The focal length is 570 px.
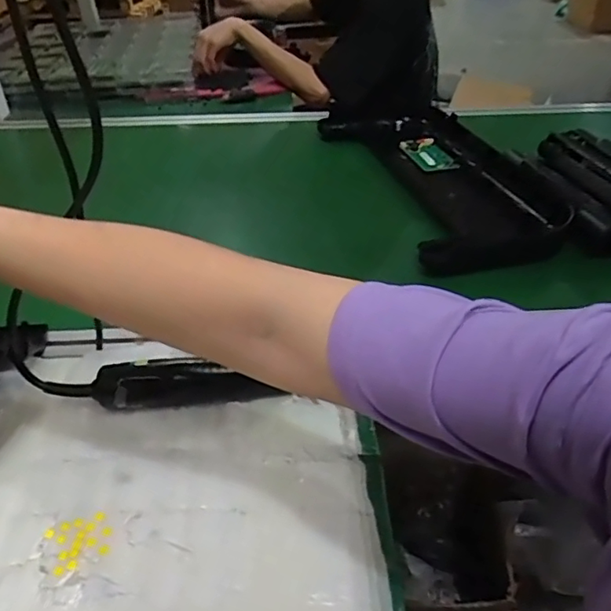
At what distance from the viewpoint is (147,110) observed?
3.804ft

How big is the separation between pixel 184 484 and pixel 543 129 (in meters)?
0.94

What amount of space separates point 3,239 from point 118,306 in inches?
3.29

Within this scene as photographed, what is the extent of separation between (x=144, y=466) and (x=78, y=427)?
7.5 centimetres

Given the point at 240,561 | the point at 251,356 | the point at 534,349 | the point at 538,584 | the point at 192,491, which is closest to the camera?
the point at 534,349

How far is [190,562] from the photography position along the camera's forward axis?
0.38m

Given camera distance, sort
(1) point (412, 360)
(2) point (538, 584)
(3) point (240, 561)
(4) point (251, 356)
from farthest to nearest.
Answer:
(2) point (538, 584), (3) point (240, 561), (4) point (251, 356), (1) point (412, 360)

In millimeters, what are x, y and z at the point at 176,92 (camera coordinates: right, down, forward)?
(-267, -441, 1172)

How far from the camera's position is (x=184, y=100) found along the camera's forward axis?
3.882 ft

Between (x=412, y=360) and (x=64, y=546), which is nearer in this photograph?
(x=412, y=360)

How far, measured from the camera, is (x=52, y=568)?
0.38 metres

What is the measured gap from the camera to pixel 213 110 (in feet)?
3.62

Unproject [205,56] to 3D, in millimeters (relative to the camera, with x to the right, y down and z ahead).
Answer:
(-214, -533, 1210)

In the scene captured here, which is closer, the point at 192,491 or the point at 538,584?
the point at 192,491

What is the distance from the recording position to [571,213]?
66.2cm

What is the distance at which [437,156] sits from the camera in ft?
2.84

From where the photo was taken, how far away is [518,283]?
665mm

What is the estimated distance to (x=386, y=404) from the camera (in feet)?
0.97

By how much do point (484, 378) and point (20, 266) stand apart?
28.4 centimetres

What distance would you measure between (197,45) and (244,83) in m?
0.13

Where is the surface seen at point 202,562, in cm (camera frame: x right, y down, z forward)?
(-6.9, 17.3, 38.1)

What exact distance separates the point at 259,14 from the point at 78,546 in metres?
1.47

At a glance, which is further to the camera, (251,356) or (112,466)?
(112,466)
